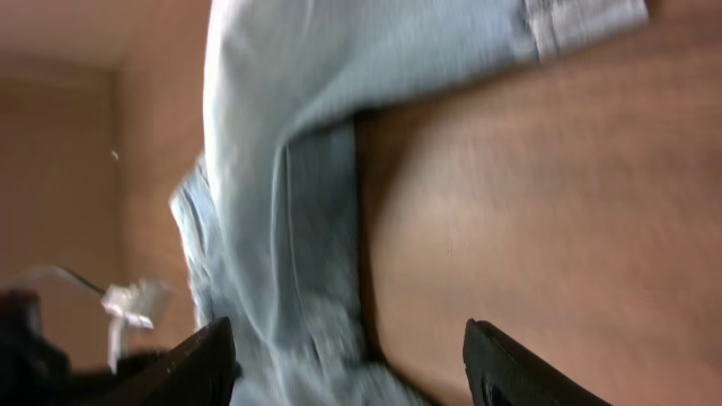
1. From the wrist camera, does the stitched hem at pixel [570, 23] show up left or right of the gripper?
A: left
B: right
B
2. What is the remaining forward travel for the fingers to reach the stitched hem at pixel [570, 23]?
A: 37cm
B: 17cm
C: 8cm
C
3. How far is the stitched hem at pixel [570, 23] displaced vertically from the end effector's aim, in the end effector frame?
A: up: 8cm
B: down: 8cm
A
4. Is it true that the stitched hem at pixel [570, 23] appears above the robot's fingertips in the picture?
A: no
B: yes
B
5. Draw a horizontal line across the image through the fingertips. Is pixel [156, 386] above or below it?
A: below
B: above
A
